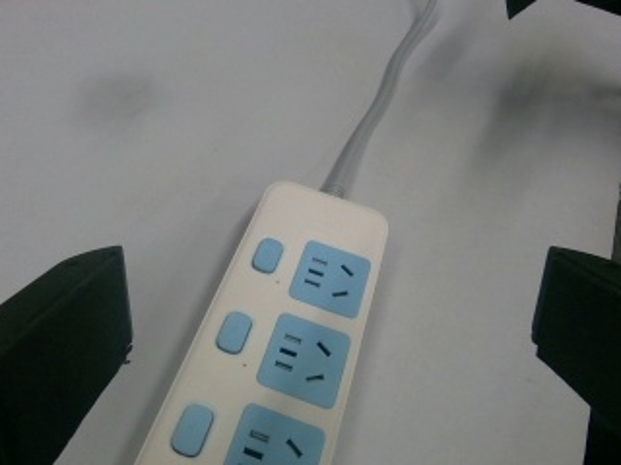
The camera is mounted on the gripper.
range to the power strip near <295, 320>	19.4 cm.
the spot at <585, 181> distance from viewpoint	31.4 cm.
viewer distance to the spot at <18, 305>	6.2 cm.
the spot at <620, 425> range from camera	7.1 cm.
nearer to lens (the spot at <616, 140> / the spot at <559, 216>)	The spot at <559, 216>.
